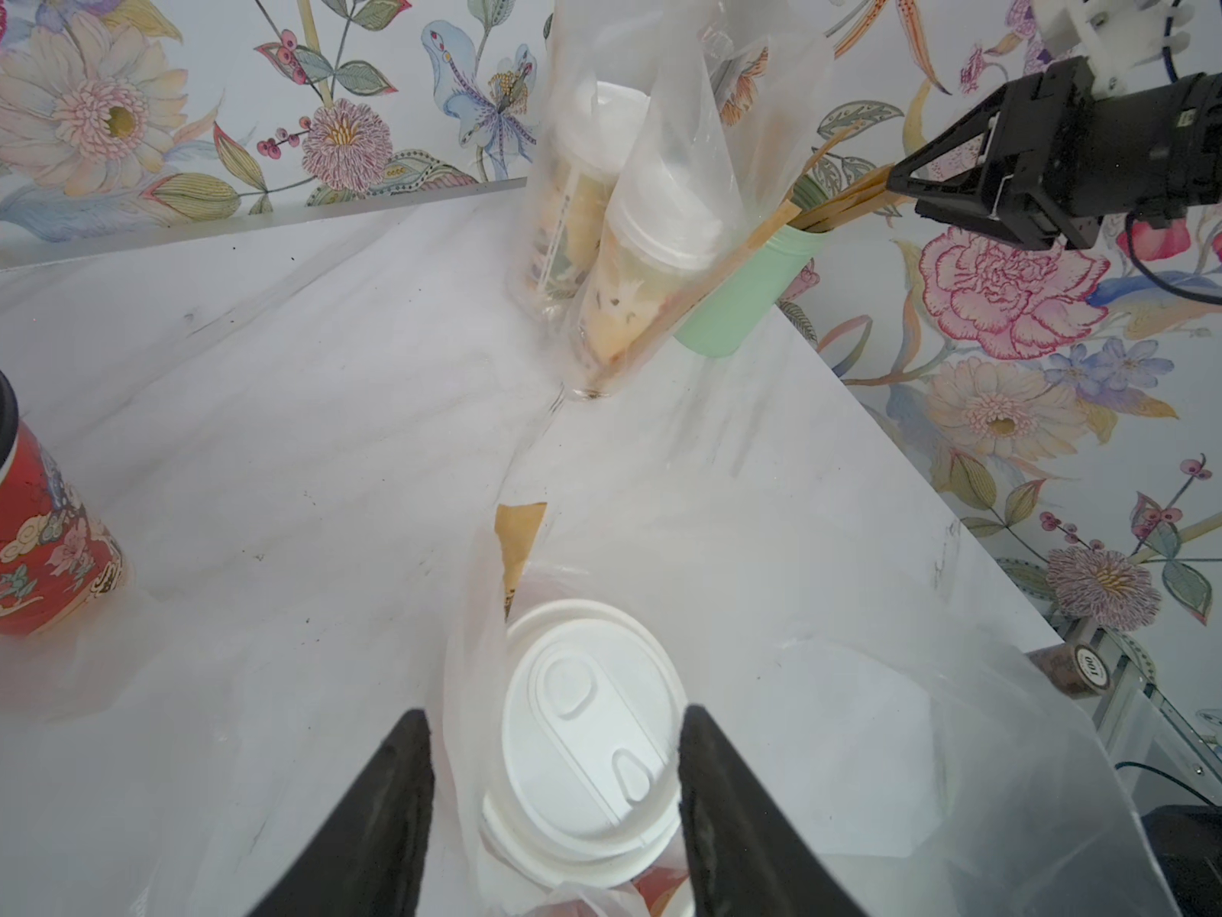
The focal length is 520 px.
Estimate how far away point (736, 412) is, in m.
0.53
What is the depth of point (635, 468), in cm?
46.4
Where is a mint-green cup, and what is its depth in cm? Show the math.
Pixel: (725, 316)
Edge pixels: (696, 352), (798, 230)
Size in the image = √((798 - 696)² + (352 - 230)²) = 159 px
Physical size ≈ 14.6 cm
Depth = focal length · physical size / size in the image = 520 · 14.6 / 159 = 47.7 cm
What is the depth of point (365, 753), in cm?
30.7
